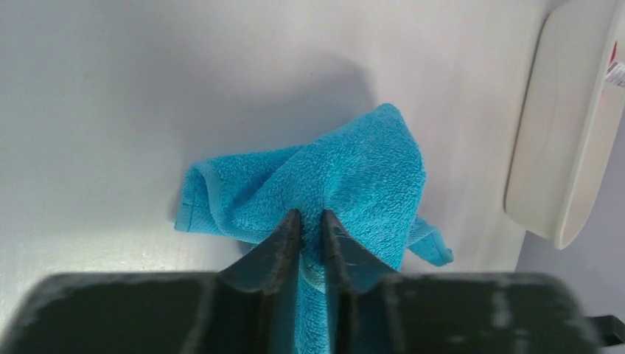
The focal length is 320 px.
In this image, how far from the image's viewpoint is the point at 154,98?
12.9 cm

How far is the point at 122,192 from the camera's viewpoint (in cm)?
12.9

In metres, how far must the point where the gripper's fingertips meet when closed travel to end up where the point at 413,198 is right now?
0.057

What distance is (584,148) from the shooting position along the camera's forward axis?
1.239 feet

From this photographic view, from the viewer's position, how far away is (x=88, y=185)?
4.72 inches

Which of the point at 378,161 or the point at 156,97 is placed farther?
the point at 378,161

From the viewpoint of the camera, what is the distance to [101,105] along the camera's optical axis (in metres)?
0.117

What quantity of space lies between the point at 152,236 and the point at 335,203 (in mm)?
83

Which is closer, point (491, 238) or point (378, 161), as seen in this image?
point (378, 161)

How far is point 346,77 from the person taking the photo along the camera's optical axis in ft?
0.654

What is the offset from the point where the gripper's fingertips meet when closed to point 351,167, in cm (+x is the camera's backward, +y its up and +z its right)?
(-0.2, 2.3, 2.0)

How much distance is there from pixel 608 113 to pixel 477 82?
0.420 meters

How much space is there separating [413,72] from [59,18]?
0.218 m

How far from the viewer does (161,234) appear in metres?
0.143

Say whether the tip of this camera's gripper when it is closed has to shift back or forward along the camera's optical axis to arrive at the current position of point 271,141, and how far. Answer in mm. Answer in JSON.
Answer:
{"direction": "forward", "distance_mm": 23}

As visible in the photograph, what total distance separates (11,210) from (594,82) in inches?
20.40

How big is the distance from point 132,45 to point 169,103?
0.025 meters

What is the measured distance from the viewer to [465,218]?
390mm

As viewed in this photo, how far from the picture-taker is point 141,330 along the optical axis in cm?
3.1

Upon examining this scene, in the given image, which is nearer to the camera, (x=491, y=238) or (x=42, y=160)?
(x=42, y=160)

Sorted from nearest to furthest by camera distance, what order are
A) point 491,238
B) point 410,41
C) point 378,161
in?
point 378,161 < point 410,41 < point 491,238

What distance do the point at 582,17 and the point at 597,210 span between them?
1.315 ft

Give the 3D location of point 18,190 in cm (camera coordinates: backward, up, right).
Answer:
(-10.7, -0.4, -10.1)

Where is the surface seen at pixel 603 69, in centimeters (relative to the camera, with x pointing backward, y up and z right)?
(-36.1, 12.5, 33.2)

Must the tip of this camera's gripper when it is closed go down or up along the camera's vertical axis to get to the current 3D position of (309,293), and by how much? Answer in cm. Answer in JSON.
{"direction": "down", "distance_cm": 3.2}

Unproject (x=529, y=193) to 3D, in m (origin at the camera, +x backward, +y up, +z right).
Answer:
(-0.435, -0.021, 0.298)

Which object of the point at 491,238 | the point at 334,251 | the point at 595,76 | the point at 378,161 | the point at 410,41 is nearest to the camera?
the point at 334,251
